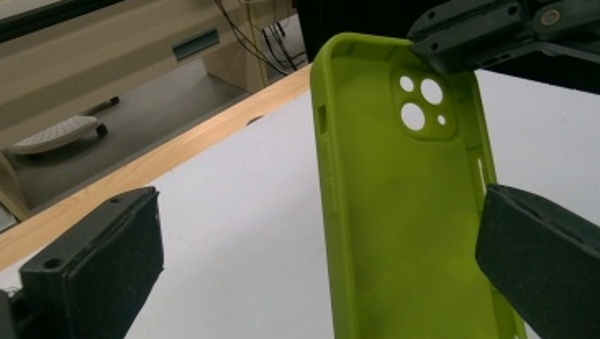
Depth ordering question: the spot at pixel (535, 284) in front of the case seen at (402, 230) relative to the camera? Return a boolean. True
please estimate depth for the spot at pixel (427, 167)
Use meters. Approximately 0.149 m.
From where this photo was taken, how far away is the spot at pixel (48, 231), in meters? Approximately 0.395 m.
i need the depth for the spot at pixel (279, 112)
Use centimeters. Approximately 48.6 cm.
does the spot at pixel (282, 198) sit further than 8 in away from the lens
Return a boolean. True
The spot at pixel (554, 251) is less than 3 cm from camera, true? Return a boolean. False
